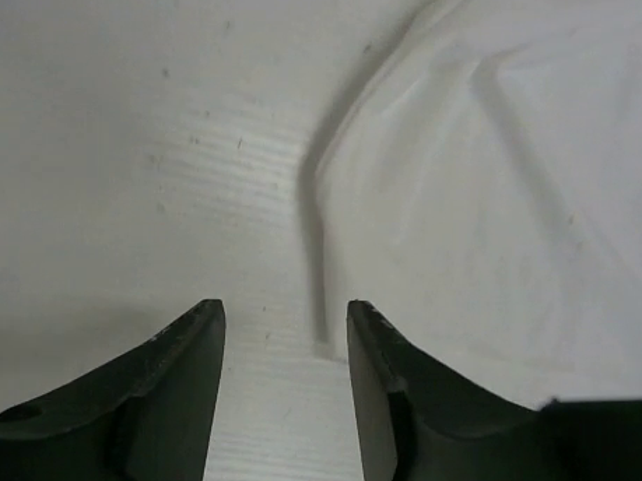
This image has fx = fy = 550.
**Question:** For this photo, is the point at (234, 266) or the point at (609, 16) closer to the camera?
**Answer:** The point at (234, 266), by the look of it.

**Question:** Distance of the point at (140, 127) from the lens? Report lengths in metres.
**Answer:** Depth: 0.182 m.

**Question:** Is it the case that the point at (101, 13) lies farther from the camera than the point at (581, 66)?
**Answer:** no

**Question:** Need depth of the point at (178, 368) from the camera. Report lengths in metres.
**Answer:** It's 0.106 m away.

